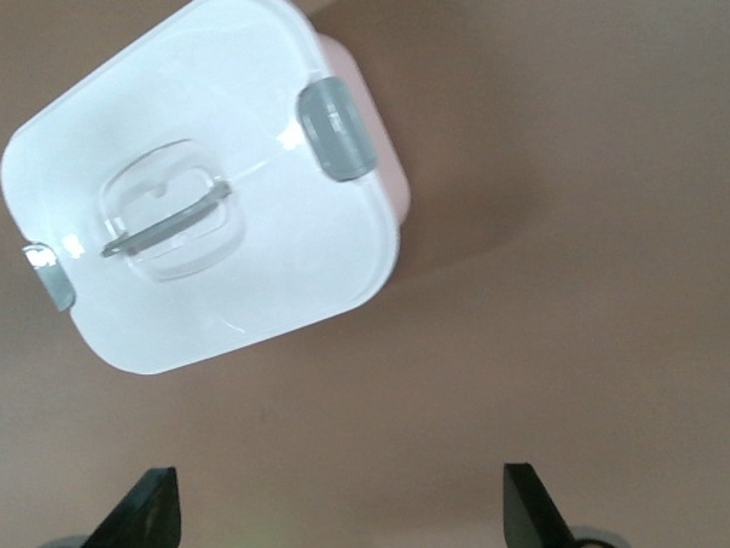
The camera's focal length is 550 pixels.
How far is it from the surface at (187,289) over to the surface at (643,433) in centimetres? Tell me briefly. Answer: My estimate is 43.8cm.
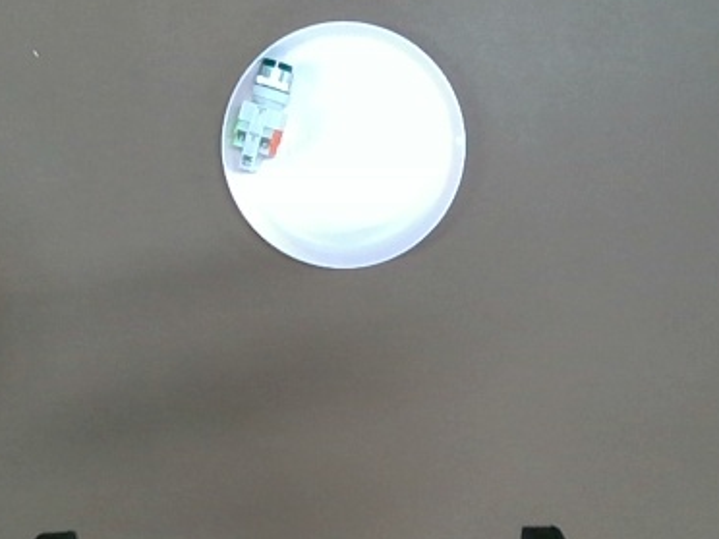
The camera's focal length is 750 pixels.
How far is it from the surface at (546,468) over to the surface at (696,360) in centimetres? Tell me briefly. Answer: My estimate is 15.0cm.
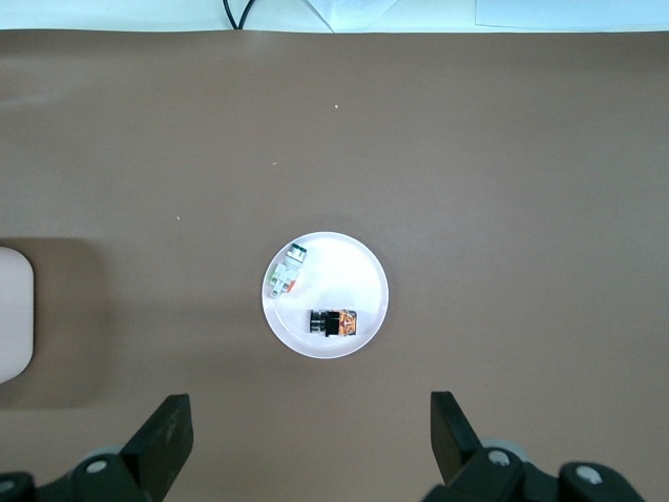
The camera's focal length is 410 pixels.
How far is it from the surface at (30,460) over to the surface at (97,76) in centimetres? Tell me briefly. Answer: My estimate is 59.2cm.
